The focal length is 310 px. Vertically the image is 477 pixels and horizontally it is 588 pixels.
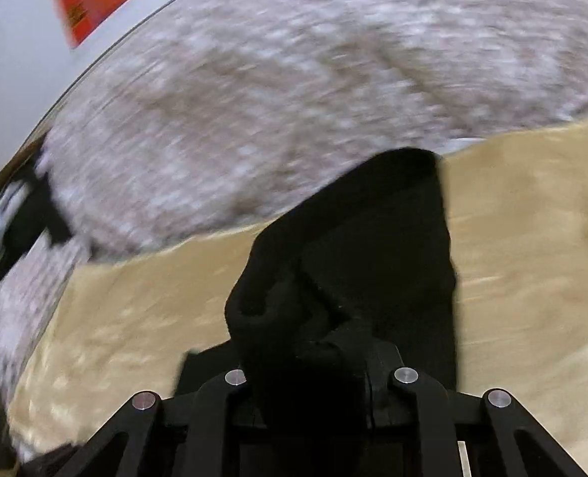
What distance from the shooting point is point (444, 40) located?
383mm

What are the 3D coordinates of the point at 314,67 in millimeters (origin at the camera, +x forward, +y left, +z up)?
(431, -28, 269)

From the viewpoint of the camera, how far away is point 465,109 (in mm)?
439

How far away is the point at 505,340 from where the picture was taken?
7.23 inches

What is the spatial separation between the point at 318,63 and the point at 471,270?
37.4cm

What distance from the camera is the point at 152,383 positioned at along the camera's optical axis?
31.5 centimetres

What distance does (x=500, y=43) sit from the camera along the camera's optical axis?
38.2cm

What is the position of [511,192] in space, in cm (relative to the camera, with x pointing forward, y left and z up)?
(29.7, -25.6, 5.5)

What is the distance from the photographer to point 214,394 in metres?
0.071

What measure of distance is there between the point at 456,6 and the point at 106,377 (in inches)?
32.16

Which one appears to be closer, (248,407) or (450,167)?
(248,407)

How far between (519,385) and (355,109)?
0.460 metres

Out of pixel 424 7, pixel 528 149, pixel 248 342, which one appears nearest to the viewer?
pixel 248 342

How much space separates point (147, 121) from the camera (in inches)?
22.11

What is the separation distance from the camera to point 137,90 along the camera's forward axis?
0.531 metres

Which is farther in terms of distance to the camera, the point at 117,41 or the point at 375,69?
the point at 117,41

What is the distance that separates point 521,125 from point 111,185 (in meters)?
0.892
